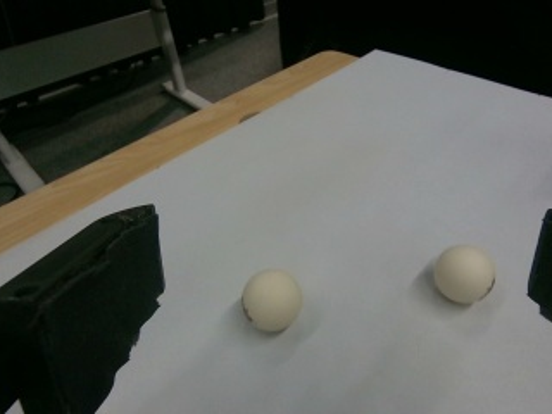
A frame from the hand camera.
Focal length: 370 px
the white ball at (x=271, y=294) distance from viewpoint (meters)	0.23
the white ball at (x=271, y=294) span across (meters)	0.04
